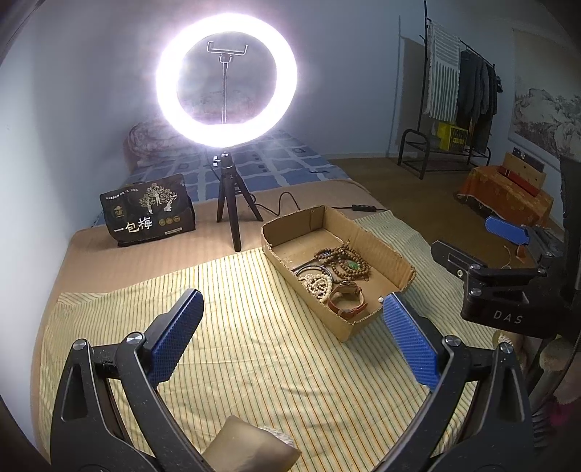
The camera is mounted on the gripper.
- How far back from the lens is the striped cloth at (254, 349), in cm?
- About 28.9 cm
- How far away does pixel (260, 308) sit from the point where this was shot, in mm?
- About 349 mm
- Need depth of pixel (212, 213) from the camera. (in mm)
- About 588 mm
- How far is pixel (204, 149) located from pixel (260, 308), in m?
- About 1.007 m
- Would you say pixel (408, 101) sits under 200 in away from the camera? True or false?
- True
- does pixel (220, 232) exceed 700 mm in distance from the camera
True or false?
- False
